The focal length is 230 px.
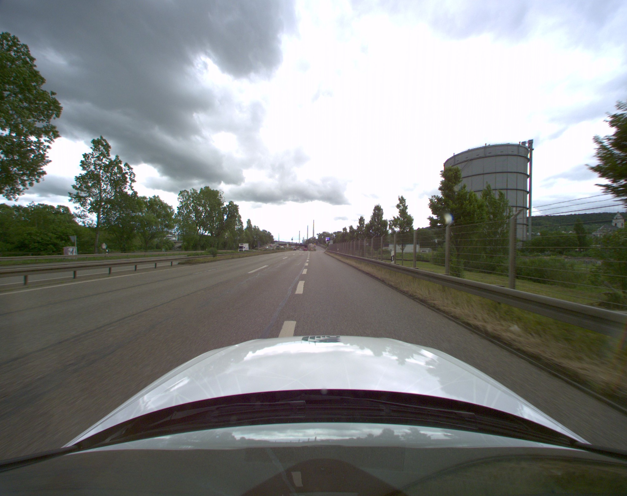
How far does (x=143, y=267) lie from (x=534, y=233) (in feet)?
77.0

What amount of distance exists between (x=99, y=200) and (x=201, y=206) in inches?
1470

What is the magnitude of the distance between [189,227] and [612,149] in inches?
3041

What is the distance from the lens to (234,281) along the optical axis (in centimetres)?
1092

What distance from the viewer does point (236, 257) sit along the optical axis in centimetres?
3393

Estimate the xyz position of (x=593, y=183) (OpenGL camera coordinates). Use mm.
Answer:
(5968, 1336, -5083)

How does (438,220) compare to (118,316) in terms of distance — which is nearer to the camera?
(118,316)

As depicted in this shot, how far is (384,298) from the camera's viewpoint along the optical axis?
687 centimetres

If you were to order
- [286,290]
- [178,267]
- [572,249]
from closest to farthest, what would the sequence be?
[572,249]
[286,290]
[178,267]

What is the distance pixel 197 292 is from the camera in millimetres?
8191

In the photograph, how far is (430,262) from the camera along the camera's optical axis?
28.9ft

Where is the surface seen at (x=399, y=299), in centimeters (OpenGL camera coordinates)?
(236, -149, -673)

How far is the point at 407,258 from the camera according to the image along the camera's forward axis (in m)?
11.0

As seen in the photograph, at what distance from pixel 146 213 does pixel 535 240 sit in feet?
202

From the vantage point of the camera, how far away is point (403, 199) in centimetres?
2005

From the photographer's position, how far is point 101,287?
941 cm

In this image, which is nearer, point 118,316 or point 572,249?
point 572,249

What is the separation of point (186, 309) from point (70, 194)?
158 ft

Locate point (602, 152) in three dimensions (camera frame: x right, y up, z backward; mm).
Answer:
(5722, 1870, -4716)

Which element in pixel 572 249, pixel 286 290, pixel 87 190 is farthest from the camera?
pixel 87 190

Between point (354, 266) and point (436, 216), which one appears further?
point (354, 266)

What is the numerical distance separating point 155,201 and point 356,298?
2319 inches

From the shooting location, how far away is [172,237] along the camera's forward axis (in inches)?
2337
